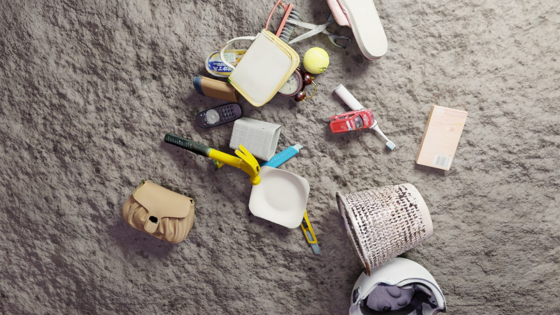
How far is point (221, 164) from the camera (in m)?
1.12
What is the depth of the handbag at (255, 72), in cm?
99.4
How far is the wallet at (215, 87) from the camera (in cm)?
106.5
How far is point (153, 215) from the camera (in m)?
1.13
